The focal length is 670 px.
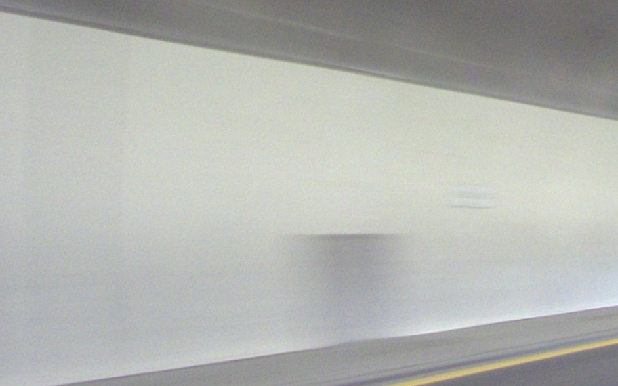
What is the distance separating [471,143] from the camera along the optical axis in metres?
8.91

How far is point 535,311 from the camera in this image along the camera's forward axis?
9343 mm

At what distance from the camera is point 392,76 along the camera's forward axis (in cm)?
793

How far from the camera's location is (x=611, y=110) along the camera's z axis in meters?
10.4

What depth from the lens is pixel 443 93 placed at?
8432 millimetres

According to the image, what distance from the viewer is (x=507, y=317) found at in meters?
9.03

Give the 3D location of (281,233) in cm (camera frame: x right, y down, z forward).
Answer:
(-27, 43, 743)

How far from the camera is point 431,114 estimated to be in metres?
8.42

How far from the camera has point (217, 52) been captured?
6.78 meters

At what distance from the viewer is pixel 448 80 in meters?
8.36
